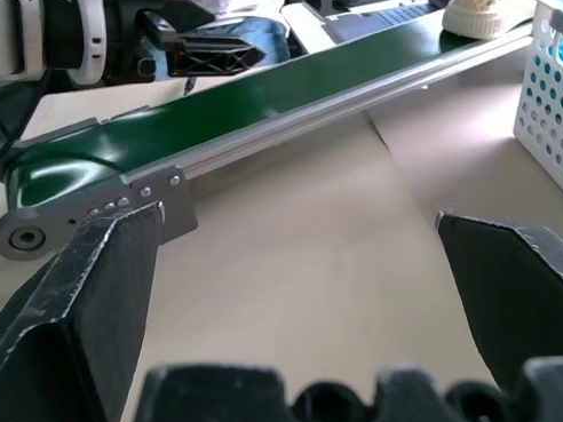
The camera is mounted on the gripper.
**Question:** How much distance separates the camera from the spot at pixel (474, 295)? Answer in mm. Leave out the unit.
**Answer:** 91

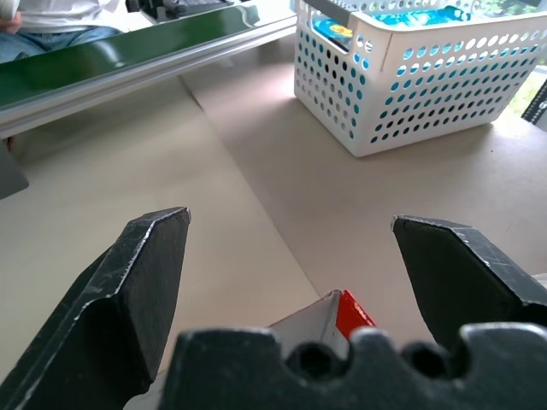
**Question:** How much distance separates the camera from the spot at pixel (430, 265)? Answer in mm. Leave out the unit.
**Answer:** 82

